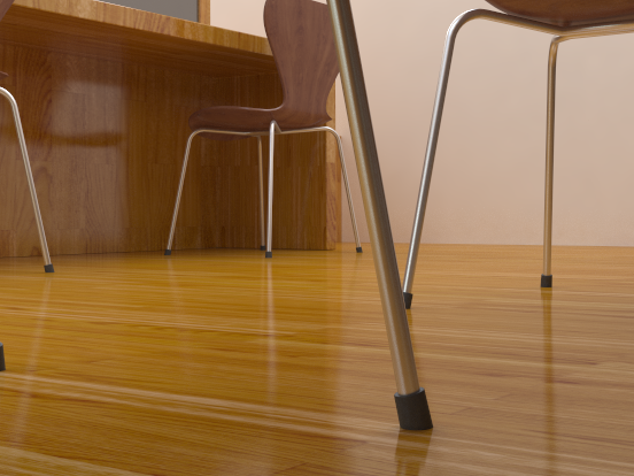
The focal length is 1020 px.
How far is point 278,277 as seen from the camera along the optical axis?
180 centimetres

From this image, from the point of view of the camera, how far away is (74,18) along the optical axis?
235cm

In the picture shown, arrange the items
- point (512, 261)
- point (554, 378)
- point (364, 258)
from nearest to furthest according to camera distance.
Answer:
point (554, 378) → point (512, 261) → point (364, 258)

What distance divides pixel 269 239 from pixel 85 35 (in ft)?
2.24

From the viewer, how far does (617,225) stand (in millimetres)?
3333

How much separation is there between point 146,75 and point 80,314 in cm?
205

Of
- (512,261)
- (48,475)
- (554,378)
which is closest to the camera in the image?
(48,475)

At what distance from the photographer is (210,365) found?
2.53ft

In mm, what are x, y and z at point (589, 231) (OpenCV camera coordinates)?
(921, -21, 3391)

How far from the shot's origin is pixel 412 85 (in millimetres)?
3797

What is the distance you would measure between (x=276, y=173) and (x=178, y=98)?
386 mm

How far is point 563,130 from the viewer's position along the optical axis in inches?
135

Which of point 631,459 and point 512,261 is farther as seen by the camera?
point 512,261

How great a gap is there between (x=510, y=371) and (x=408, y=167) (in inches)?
123

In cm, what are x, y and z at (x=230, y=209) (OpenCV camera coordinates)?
(-28, -9, 333)

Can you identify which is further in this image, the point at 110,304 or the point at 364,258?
the point at 364,258

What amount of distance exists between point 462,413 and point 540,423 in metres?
0.05

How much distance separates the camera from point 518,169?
354 cm

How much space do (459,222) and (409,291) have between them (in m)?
2.53

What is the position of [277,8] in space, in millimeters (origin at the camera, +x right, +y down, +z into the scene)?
(-102, -592, 2629)

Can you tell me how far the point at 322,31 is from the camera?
2.77 m

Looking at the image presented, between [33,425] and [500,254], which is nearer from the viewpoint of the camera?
[33,425]

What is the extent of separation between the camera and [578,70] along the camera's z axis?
3.40m
